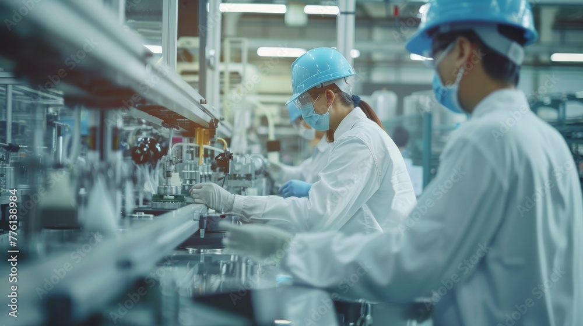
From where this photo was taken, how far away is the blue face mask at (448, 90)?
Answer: 157cm
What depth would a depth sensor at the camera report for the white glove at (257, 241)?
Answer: 158cm
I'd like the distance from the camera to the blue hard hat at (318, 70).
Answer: 231cm
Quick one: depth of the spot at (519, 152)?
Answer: 137cm
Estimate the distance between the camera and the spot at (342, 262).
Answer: 143cm
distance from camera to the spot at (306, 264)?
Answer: 147cm
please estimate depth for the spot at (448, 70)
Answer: 151cm
